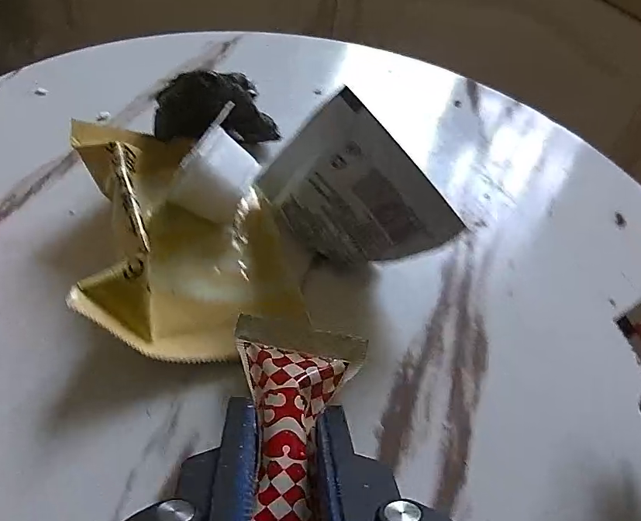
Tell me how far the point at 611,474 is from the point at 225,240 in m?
0.163

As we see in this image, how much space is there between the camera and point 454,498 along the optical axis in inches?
5.39

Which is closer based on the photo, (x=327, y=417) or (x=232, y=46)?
(x=327, y=417)

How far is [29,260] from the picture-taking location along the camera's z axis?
0.170 m

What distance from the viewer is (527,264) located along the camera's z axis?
0.210 meters

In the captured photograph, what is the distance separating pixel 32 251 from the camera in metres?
0.173

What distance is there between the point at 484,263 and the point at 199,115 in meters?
0.133

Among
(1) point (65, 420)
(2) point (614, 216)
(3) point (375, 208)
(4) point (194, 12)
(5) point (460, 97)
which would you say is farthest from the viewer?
(4) point (194, 12)

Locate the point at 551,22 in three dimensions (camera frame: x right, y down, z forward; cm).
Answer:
(27.7, -28.5, 50.3)

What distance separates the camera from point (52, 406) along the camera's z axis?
13.5 centimetres

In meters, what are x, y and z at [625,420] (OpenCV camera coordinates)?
(0.121, 0.060, 0.163)

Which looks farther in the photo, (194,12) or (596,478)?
(194,12)

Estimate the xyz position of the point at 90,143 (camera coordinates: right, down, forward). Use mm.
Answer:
(-88, -47, 177)

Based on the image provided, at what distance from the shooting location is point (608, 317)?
198 millimetres

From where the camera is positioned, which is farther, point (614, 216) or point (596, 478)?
point (614, 216)

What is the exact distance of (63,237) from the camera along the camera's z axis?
18.0 cm

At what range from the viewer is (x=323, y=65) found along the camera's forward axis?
30.3cm

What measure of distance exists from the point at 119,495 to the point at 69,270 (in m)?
0.088

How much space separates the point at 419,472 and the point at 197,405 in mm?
71

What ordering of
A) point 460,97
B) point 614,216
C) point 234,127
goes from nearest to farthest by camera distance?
point 234,127 → point 614,216 → point 460,97

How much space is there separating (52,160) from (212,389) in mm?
142

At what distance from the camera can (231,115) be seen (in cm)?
19.8

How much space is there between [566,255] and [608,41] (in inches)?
17.41
